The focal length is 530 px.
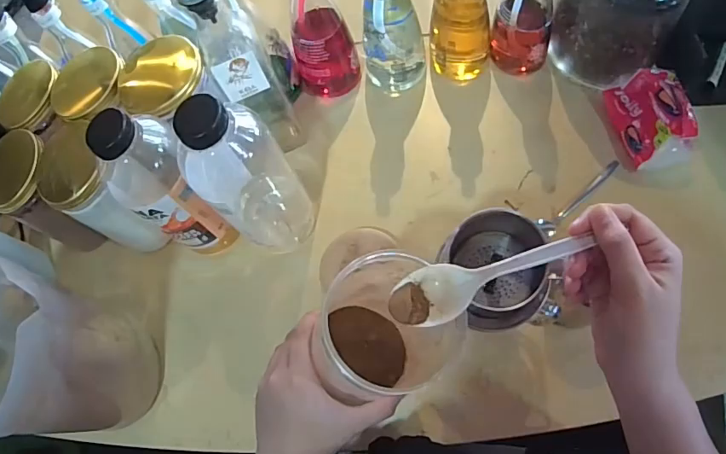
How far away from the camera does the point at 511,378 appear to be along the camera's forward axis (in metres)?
0.494

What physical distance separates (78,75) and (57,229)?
0.220m

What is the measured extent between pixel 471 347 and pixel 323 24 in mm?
364

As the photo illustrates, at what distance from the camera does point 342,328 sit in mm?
488

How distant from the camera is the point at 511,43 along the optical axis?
0.544 m

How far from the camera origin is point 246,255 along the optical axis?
22.48 inches

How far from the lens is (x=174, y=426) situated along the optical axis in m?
0.517

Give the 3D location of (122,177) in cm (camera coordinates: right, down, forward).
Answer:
(-23.1, -4.6, 46.3)

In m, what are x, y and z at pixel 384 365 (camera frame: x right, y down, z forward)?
(0.019, 0.124, 0.461)

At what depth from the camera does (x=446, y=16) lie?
1.685ft

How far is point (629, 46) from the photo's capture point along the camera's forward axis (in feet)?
1.644

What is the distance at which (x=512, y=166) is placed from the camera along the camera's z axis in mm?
561

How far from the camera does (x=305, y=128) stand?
611 mm

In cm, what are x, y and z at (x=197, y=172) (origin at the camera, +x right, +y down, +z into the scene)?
(-14.5, -4.7, 44.3)
